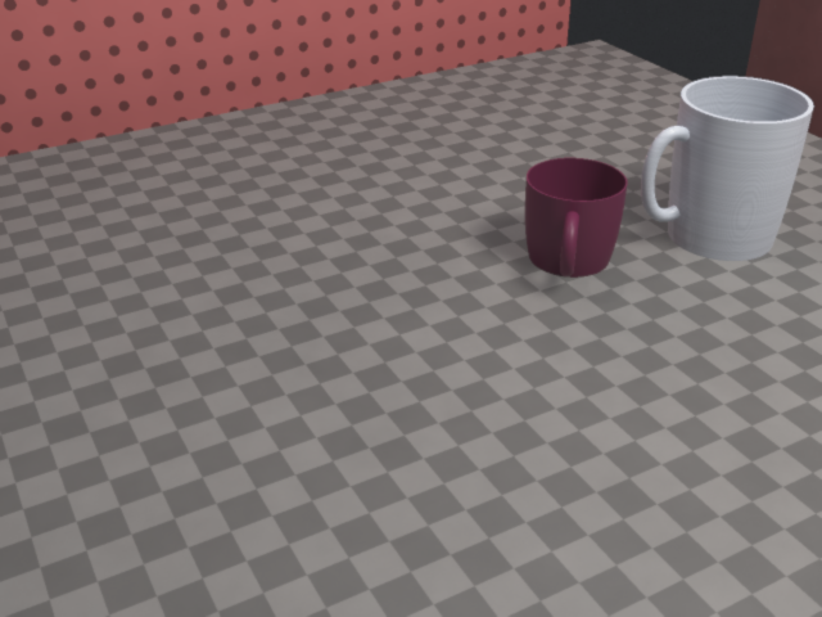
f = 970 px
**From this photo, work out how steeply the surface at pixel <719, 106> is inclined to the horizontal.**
89 degrees

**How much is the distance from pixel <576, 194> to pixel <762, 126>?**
14.5 centimetres

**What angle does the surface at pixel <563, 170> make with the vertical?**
1 degree

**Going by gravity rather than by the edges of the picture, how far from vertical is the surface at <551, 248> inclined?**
7 degrees

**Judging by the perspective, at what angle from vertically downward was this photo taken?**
57 degrees

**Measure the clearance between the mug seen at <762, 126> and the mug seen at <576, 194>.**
1.5 centimetres

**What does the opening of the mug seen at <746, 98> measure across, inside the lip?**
8.6 centimetres

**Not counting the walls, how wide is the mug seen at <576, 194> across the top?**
7.0 centimetres

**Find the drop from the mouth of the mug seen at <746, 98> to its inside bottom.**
11.1 centimetres

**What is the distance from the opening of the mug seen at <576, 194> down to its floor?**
6.3 centimetres

